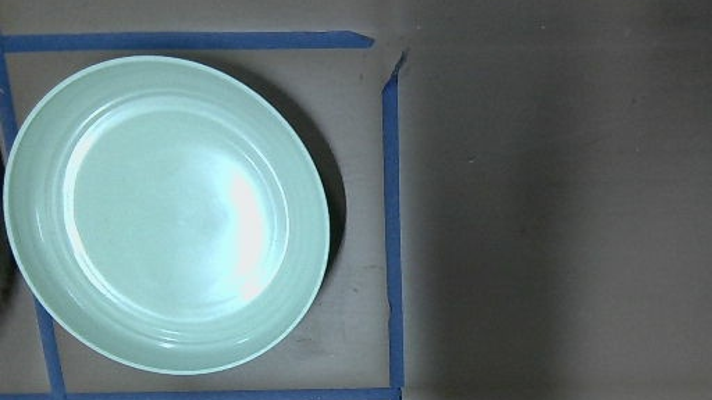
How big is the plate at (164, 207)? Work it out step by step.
Real size ≈ 20.0 cm
Edges: (46, 96), (285, 335)
Apparent size = sqrt((285 - 46)^2 + (335 - 96)^2) = 338 px
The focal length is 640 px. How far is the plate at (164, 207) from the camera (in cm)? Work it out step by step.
Depth = focal length * real size / apparent size = 640 * 20.0 / 338 = 37.9 cm
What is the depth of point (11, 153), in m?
0.39
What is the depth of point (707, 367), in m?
0.46
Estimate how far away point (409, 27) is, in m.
0.40
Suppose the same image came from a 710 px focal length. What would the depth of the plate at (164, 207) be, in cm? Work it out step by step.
Depth = focal length * real size / apparent size = 710 * 20.0 / 338 = 42.0 cm
